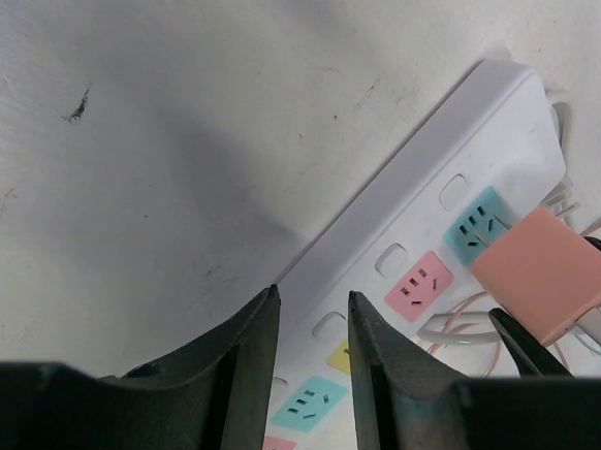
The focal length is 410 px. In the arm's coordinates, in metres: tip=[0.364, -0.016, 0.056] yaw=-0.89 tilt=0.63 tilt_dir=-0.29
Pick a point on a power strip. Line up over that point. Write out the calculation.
Power strip: at (485, 155)
Spot straight below the gripper: (266, 244)
Error right in the picture ≈ 0.093 m
Error up in the picture ≈ 0.037 m
Picture right, in the arm's axes = (cos(yaw), sin(yaw)) = (cos(-0.89), sin(-0.89)) = (0.629, -0.777)
Picture up, in the arm's axes = (-sin(yaw), cos(yaw)) = (0.777, 0.629)
Move = error right × picture right + error up × picture up = 0.093 × (0.629, -0.777) + 0.037 × (0.777, 0.629) = (0.087, -0.049) m
Target = tip + move = (0.364, -0.016) + (0.087, -0.049) = (0.451, -0.065) m
Distance to move = √(0.087² + (-0.049)²) = 0.100 m
Lined up before the move (within 0.02 m)? 0.100 ≥ 0.02, so no
